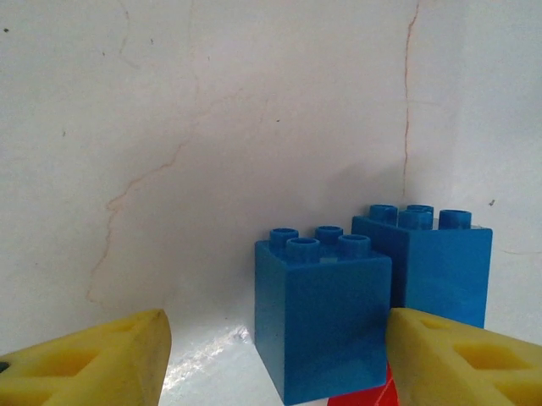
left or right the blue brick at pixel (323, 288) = right
